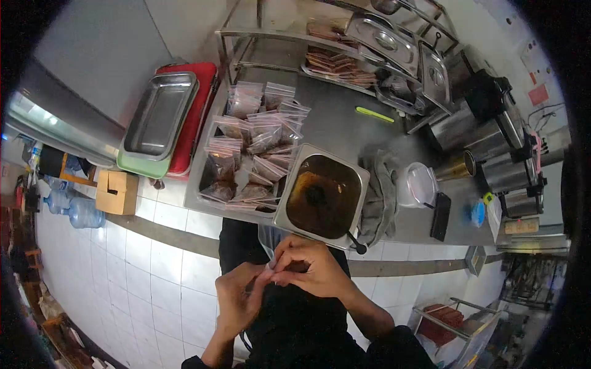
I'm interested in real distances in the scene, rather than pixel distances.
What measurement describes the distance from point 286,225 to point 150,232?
52.87 inches

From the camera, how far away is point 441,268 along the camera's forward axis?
1142 millimetres

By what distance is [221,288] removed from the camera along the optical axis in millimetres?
232

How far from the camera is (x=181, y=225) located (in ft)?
3.777

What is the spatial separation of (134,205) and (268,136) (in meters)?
1.388

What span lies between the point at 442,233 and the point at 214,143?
738 millimetres

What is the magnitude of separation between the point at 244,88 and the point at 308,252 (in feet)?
1.313

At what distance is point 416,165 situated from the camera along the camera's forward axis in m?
0.430

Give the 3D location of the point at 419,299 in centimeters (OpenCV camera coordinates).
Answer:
(110.8, 91.5, 110.6)

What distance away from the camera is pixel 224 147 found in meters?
0.371

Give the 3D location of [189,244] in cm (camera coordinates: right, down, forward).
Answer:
(-69.0, 37.5, 115.3)

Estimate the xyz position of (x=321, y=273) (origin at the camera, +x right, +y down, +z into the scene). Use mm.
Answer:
(46, 116, 244)

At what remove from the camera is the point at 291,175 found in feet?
1.164

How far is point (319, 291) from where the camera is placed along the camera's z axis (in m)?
0.244

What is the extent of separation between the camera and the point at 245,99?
41.2 centimetres

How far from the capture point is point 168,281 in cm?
111.7
